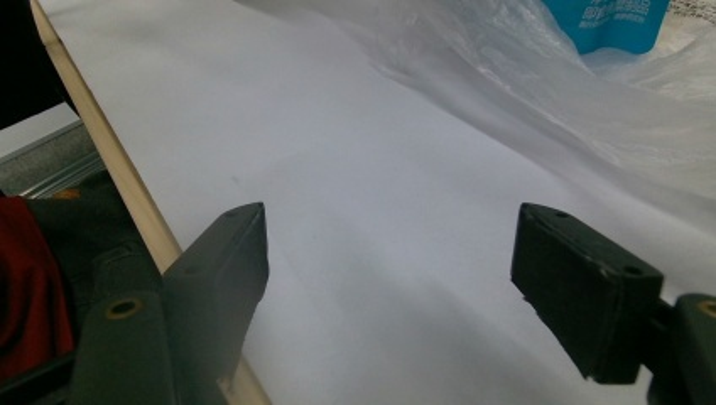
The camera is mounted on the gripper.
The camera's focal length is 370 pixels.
Could you estimate how far the bag at <541, 93> is from the camera in m? Answer in JSON.
Answer:
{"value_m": 0.196}
